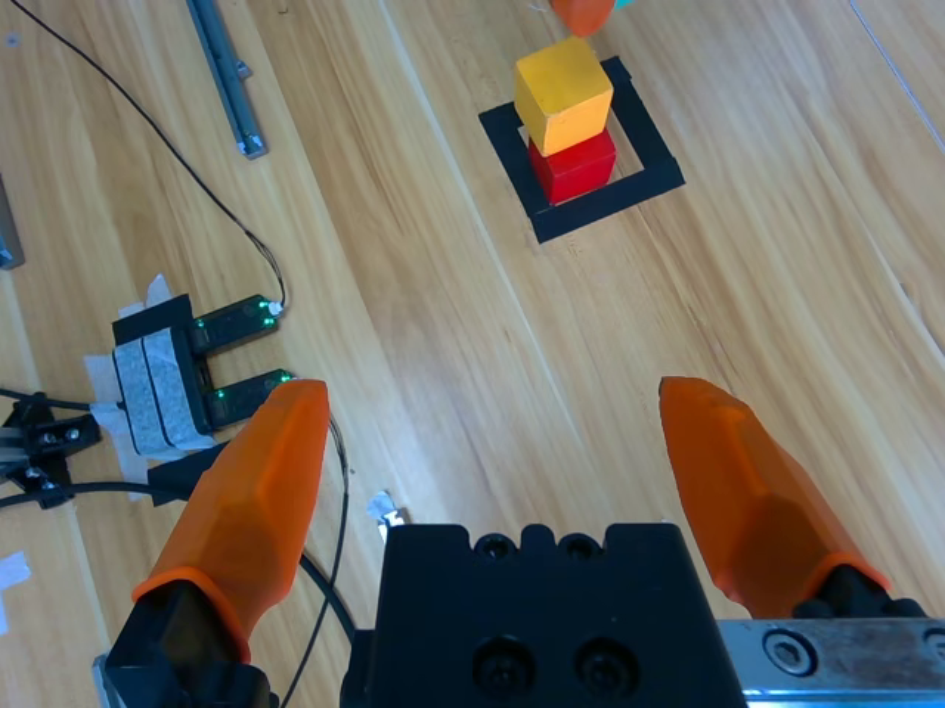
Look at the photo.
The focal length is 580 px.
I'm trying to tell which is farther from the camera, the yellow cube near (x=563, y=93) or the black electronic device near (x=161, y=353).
The black electronic device.

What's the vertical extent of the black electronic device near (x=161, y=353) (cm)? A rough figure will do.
2 cm.

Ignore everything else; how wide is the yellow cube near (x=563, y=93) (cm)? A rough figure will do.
5 cm.

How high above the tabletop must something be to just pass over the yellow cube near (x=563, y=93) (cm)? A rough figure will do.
8 cm.

